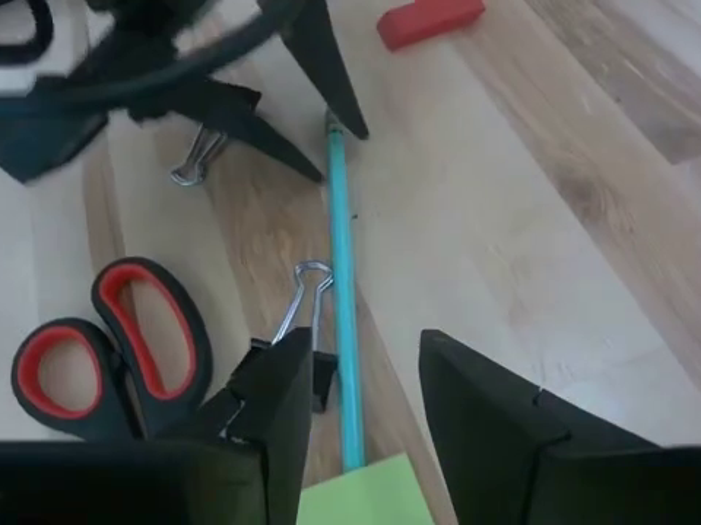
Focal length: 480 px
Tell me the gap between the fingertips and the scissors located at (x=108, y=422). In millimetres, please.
116mm
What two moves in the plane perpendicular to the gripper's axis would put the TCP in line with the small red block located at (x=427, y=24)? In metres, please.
Right by 0.04m and up by 0.09m
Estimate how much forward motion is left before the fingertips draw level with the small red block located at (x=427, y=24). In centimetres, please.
16cm
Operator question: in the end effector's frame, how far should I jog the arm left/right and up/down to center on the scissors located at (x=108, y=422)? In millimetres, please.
Left by 89mm and down by 59mm
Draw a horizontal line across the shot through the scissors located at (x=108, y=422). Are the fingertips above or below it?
Above
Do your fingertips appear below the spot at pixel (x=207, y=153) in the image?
Yes
